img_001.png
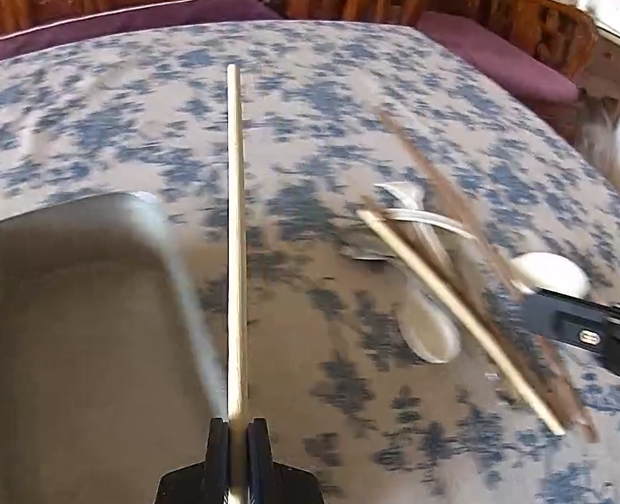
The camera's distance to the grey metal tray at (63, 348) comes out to 8.6 inches.
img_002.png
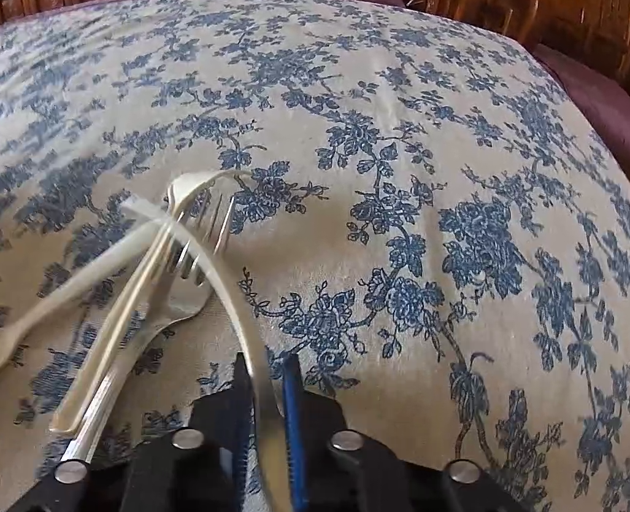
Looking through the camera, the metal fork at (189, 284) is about 5.8 inches away.
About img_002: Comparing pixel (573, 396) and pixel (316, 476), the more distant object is pixel (573, 396).
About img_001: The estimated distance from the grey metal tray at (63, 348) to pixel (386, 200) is 10.1 inches.
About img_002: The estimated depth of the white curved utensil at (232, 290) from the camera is 5.5 inches.
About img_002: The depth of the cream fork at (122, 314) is 5.0 inches.
